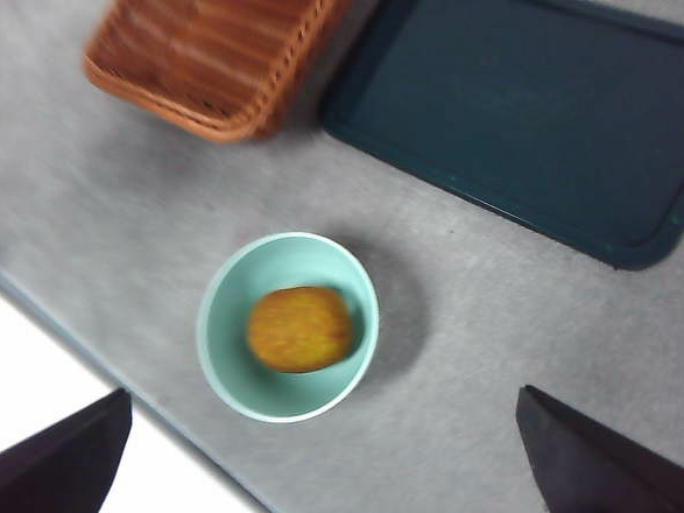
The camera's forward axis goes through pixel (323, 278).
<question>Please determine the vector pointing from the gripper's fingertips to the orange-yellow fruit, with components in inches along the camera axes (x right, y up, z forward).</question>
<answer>[-0.7, -0.1, 8.4]</answer>
